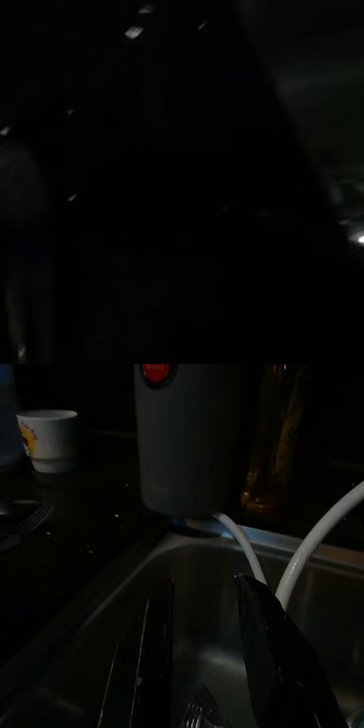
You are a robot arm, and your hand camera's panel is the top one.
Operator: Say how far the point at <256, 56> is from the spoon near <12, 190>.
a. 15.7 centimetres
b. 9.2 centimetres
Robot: b.
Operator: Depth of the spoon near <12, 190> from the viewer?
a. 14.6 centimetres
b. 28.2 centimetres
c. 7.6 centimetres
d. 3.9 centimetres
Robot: a.
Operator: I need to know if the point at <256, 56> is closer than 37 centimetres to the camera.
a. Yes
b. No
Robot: a.
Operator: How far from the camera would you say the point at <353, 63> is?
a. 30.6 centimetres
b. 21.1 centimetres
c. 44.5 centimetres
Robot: c.
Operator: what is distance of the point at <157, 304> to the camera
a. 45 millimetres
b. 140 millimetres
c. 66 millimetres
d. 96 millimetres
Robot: d.
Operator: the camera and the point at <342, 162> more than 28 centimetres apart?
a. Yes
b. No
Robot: a.
